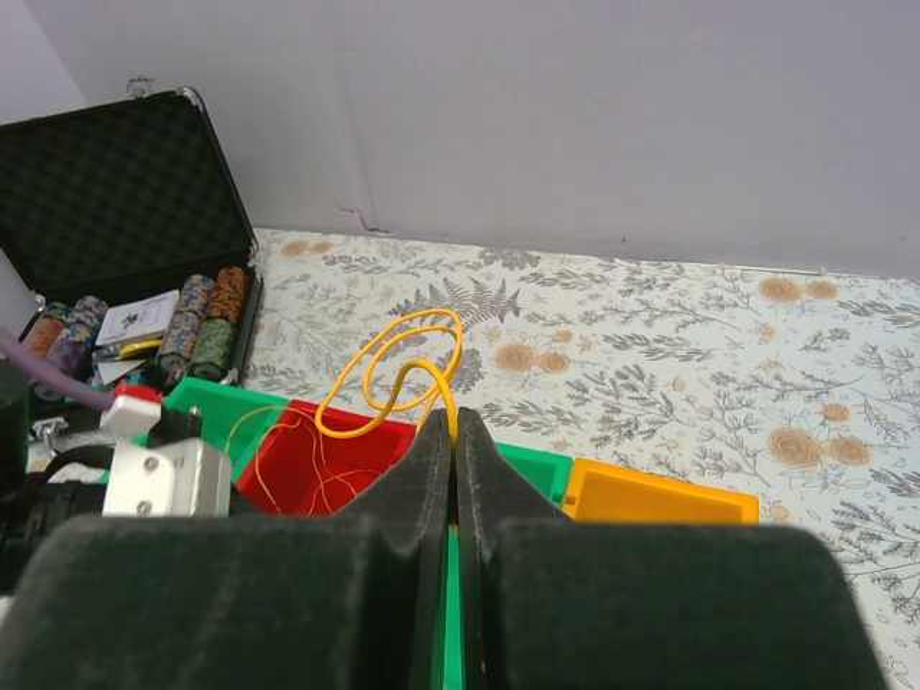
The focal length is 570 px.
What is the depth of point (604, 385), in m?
0.540
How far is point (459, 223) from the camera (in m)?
0.738
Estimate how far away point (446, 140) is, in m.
0.659
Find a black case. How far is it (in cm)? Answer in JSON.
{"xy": [120, 197], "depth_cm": 67.4}
